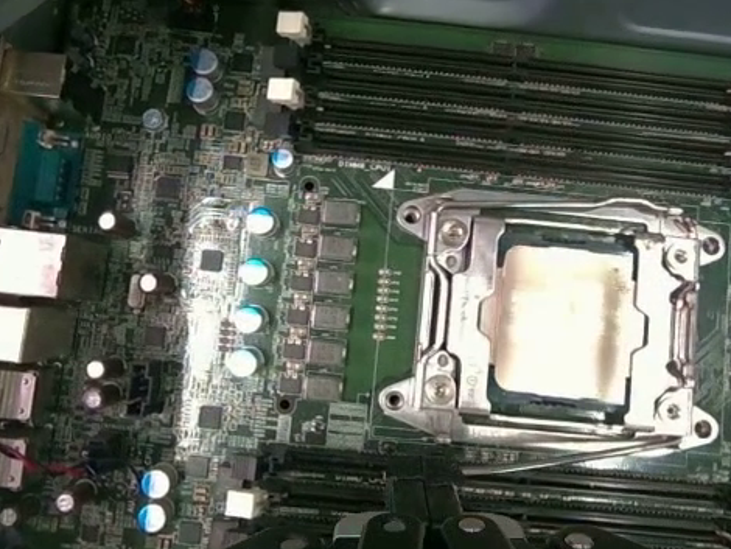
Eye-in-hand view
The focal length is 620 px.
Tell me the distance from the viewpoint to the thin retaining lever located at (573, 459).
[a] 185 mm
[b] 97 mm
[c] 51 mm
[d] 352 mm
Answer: [a] 185 mm
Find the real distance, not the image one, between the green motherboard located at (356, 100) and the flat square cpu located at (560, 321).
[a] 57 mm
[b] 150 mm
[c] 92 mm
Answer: [c] 92 mm
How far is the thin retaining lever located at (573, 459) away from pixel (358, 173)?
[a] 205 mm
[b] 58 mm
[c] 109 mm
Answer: [c] 109 mm
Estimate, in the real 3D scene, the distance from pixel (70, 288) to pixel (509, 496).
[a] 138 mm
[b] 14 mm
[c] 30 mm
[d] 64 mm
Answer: [a] 138 mm
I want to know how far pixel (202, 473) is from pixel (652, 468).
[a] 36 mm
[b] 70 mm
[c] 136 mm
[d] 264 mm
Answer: [c] 136 mm
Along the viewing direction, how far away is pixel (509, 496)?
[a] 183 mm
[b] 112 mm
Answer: [a] 183 mm
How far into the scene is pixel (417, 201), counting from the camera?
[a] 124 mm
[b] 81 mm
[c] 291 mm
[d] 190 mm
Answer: [d] 190 mm
